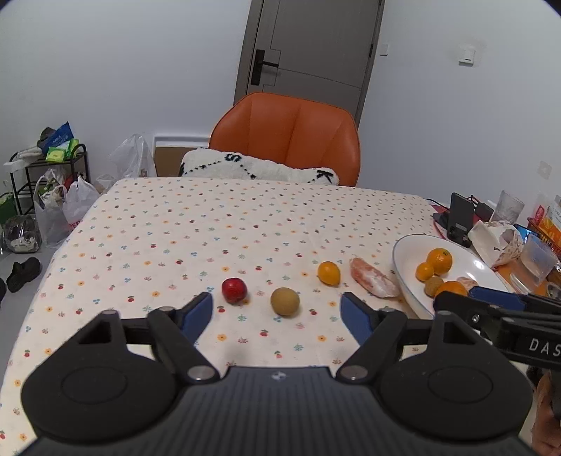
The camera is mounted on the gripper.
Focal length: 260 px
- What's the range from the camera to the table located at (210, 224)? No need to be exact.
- 35 cm
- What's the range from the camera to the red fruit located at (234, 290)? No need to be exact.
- 23 cm
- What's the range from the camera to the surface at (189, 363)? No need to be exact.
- 6 cm
